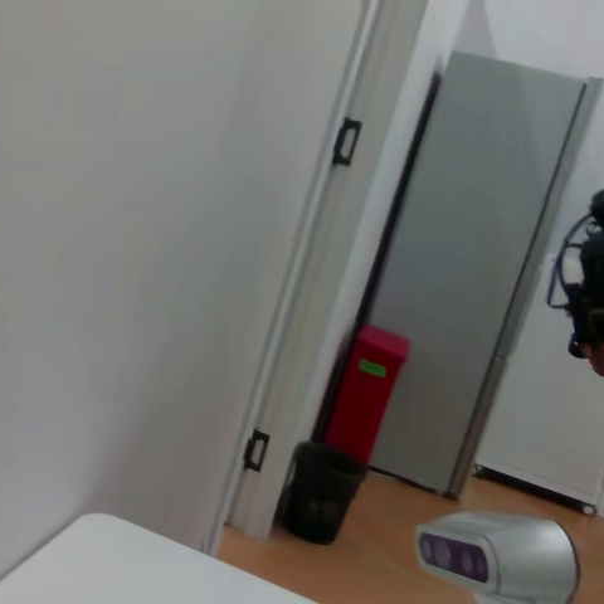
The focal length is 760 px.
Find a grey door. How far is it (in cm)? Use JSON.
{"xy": [487, 252], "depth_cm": 293.5}
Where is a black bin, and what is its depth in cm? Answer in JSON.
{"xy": [320, 488], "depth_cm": 248.8}
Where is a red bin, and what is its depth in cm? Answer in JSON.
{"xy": [366, 391], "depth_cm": 283.7}
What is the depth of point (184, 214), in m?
0.749
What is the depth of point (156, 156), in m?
0.640
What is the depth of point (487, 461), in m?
3.460
